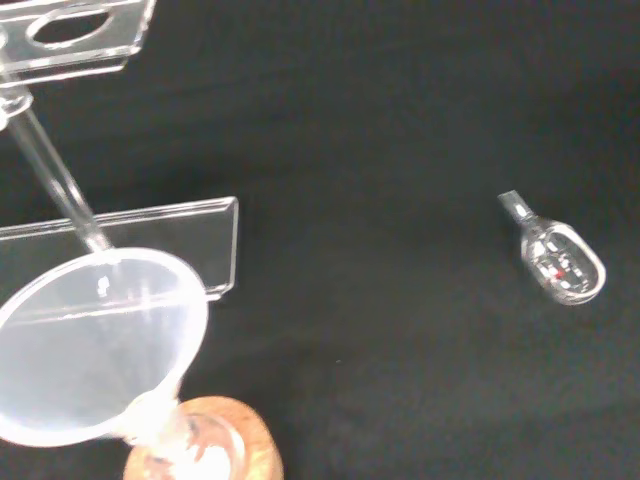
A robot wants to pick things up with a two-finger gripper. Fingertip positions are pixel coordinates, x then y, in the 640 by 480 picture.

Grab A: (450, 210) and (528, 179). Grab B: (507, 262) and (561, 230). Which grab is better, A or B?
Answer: B

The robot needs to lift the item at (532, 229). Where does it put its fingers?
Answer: [[506, 275], [587, 237]]

